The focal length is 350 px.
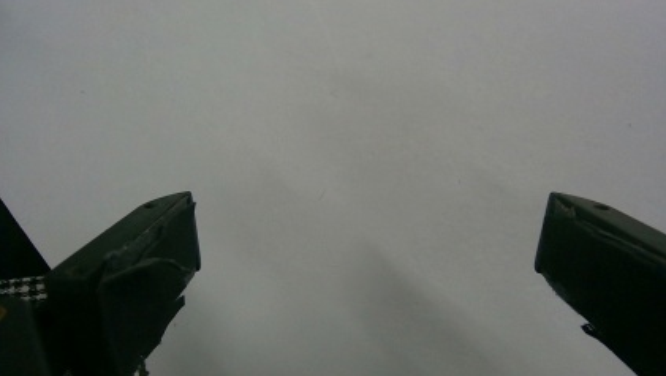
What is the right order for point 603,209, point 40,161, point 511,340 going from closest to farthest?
point 603,209 < point 511,340 < point 40,161

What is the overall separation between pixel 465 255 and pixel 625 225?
0.083 m

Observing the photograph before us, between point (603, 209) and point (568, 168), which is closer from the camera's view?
point (603, 209)

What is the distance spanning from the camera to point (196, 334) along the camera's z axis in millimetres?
140

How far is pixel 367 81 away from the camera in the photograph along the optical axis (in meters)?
0.194

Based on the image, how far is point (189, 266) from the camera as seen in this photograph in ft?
0.281

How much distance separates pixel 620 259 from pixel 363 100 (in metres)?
0.143

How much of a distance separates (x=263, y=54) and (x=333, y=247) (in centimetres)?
12.6

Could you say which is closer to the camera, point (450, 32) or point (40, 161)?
point (40, 161)

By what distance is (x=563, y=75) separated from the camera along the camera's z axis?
192mm

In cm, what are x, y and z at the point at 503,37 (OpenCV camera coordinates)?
(10.3, -9.1, 20.6)

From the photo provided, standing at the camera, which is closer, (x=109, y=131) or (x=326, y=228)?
(x=326, y=228)

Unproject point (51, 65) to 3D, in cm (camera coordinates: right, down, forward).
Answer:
(-17.2, -7.5, 20.8)

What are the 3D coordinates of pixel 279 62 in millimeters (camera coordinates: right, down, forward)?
(-32, -74, 203)

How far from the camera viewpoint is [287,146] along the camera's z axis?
0.581 feet

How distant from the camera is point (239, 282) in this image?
0.486 ft

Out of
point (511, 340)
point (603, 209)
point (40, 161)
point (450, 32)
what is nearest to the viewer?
point (603, 209)

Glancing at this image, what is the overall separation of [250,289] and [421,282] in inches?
2.86

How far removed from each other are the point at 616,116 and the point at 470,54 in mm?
82

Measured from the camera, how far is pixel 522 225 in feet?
0.508

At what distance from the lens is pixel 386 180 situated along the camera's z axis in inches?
6.56

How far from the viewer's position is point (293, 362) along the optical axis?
13.4 cm

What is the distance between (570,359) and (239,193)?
6.08 inches
